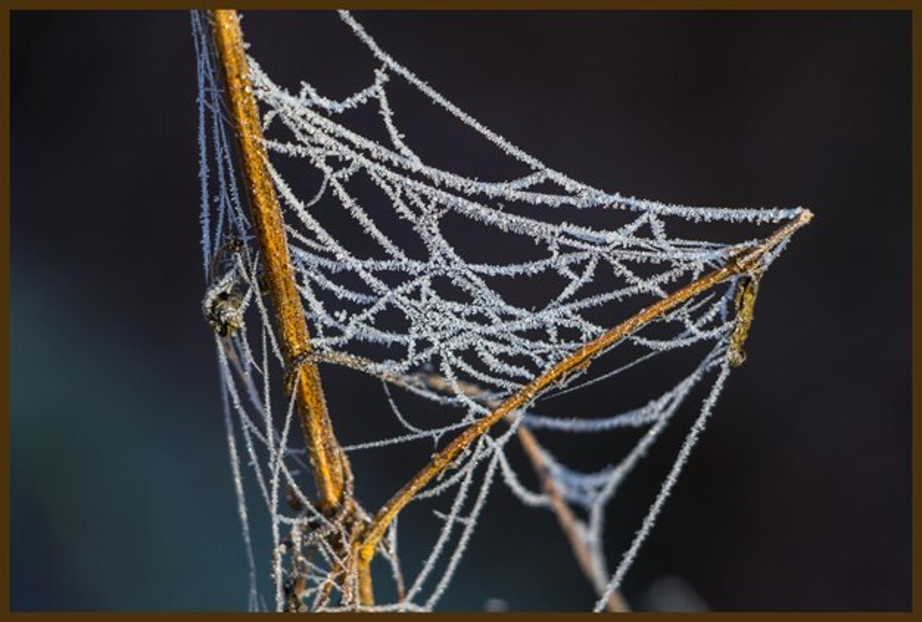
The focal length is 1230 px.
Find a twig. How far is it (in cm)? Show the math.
Pixel: (277, 263)
Edges: (220, 11), (335, 506)
Span in pixels = √((335 − 220)² + (506 − 11)²) = 508 px
Physical span ≈ 6.2 cm
Distance from the camera = focal length × physical span / span in pixels = 1230 × 6.2 / 508 = 15.0 cm
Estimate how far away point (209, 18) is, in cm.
14.3
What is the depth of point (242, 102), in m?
0.146
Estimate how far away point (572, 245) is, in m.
0.154
